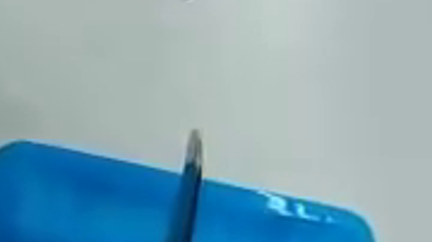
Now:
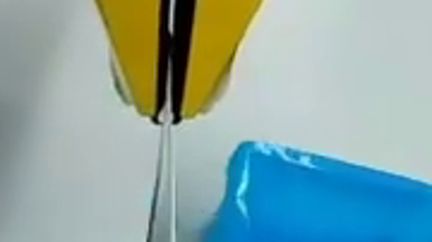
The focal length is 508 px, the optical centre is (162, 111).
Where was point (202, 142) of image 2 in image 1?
hidden
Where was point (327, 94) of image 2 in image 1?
[226, 93]
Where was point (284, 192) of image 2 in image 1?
[100, 204]
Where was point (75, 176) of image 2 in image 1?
out of view
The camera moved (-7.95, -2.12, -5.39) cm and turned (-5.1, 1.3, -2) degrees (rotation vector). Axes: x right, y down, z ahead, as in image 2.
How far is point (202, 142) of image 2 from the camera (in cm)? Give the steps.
Match in image 1: hidden, so can't triangulate
Estimated depth ≈ 27.1 cm
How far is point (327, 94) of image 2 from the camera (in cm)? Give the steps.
Match in image 1: (226, 93)
Lens distortion: too large to triangulate
Estimated depth ≈ 32.2 cm
